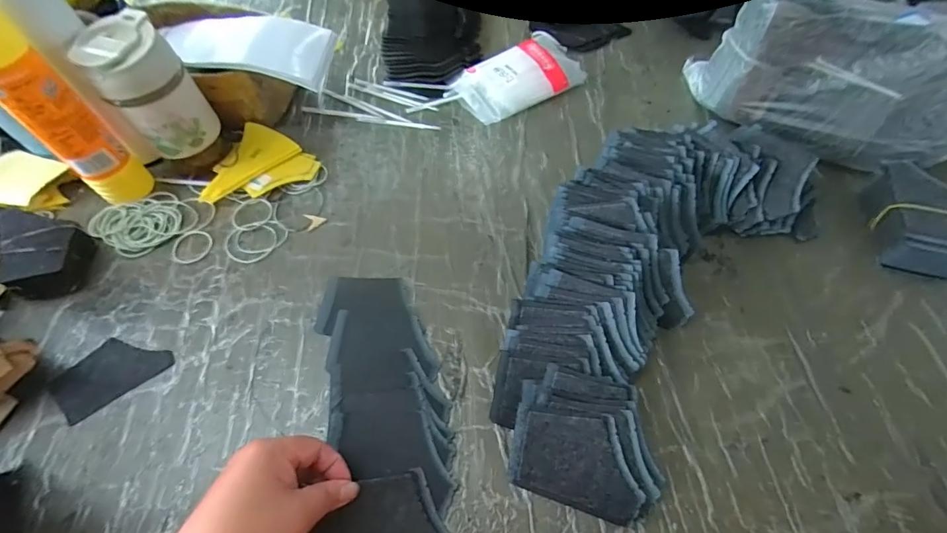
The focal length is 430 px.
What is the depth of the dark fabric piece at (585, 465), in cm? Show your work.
Edge pixels: (511, 443), (644, 494)
Actual size ~ 11.3 cm
Size in pixels = sqrt((644 - 511)**2 + (494 - 443)**2) = 142 px
Distance from the camera = focal length * actual size / size in pixels = 430 * 11.3 / 142 = 34.2 cm
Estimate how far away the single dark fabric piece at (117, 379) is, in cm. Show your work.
Edge pixels: (64, 415), (170, 351)
Actual size ~ 11.6 cm
Size in pixels = sqrt((170 - 64)**2 + (415 - 351)**2) = 124 px
Distance from the camera = focal length * actual size / size in pixels = 430 * 11.6 / 124 = 40.2 cm
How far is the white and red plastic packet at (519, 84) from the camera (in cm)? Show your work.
Edge pixels: (464, 107), (566, 53)
Actual size ~ 15.9 cm
Size in pixels = sqrt((566 - 464)**2 + (107 - 53)**2) = 115 px
Distance from the camera = focal length * actual size / size in pixels = 430 * 15.9 / 115 = 59.5 cm
